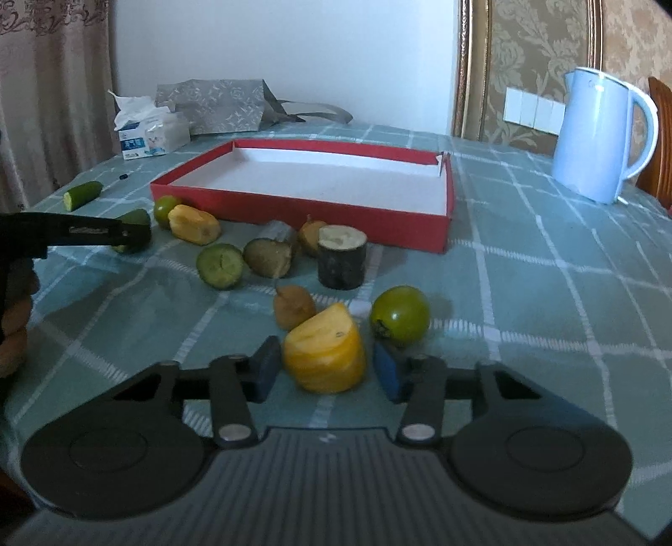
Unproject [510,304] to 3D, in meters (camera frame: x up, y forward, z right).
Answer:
(-0.028, 0.200, 0.135)

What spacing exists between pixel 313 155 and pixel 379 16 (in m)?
0.580

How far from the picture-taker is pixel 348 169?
15.86 inches

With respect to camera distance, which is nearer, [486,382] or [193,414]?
[486,382]

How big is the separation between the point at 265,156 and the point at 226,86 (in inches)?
11.12

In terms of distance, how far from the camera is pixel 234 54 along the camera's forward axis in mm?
788

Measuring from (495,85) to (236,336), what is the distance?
2.585ft

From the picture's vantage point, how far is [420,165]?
1.266ft

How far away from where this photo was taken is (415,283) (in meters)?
0.221

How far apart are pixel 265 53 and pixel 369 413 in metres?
0.970

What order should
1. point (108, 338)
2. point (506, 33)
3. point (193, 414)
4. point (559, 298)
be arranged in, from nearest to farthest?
1. point (193, 414)
2. point (108, 338)
3. point (559, 298)
4. point (506, 33)

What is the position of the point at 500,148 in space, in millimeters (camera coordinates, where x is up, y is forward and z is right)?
(262, 581, 386)

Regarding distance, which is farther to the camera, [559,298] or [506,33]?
[506,33]

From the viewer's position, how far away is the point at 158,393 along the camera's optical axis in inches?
2.67

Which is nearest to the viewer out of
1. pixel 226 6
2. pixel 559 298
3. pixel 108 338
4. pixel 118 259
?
pixel 108 338

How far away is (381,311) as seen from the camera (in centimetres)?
16.5

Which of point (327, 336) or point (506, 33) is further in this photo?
point (506, 33)

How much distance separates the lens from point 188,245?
267 mm

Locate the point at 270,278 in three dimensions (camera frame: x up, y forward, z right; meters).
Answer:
(-0.009, 0.225, -0.040)

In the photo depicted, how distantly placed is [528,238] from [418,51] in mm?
676

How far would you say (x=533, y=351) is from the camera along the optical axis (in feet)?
0.537

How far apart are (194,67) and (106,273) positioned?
3.093 feet

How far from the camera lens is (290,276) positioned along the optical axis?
228 millimetres
